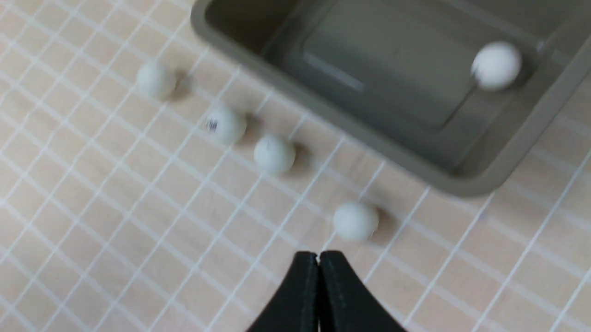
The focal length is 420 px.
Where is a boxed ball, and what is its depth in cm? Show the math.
Position in the image: (496, 64)
Edges: (475, 56), (517, 76)
Span in pixels = √((517 - 475)² + (76 - 56)²) = 47 px
Real span ≈ 4.0 cm
Depth = focal length · real span / span in pixels = 420 · 4.0 / 47 = 35.7 cm
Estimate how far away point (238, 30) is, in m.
0.42
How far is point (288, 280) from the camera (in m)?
0.10
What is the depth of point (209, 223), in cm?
42.3
